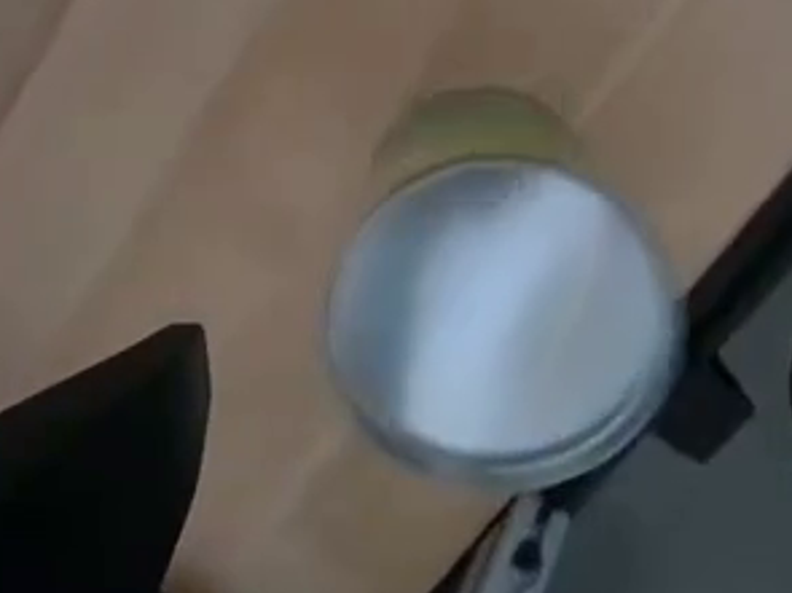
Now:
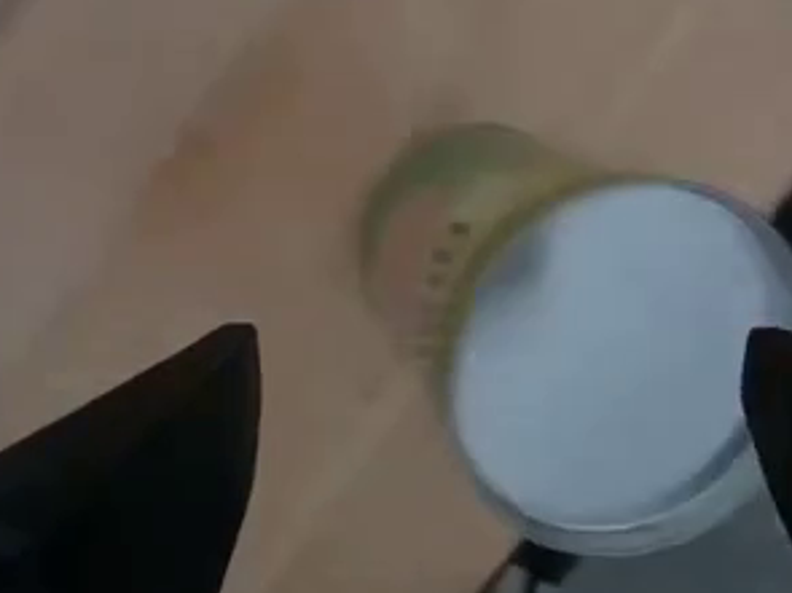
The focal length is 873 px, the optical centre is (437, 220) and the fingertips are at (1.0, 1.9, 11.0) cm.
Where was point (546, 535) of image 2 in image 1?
[464, 464]
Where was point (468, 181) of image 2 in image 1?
[408, 150]
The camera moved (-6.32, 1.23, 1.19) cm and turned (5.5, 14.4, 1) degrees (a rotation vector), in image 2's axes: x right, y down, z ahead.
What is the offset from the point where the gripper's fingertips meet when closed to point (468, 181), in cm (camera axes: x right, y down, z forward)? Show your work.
In image 1: (408, 150)
Lens distortion: small
Without the rotation = (408, 150) rotated by (-5.5, -14.4, -1) degrees = (181, 236)
Shift in x = 181 - 468 = -287 px
Pixels from centre = 181 - 437 = -256 px
Depth = (focal length × move right - pixels from centre × move ahead) / shift = (873 × (-6.32) - (-256) × 1.19) / (-287) = (-5517.36 - (-304.64)) / (-287) = -5212.72 / (-287) = 18.2 cm
Right of the camera = (x - centre x) × depth / focal length = (468 - 437) × 18.2 / 873 = 0.6 cm
Down from the camera = (y - centre y) × depth / focal length = (181 - 220) × 18.2 / 873 = -0.8 cm
From the fingertips = (right, down, depth) - fingertips = (0.6, -0.8, 18.2) - (1.0, 1.9, 11.0) = (-0.4, -2.7, 7.2) cm
Would closing now pinch that exact spot? no
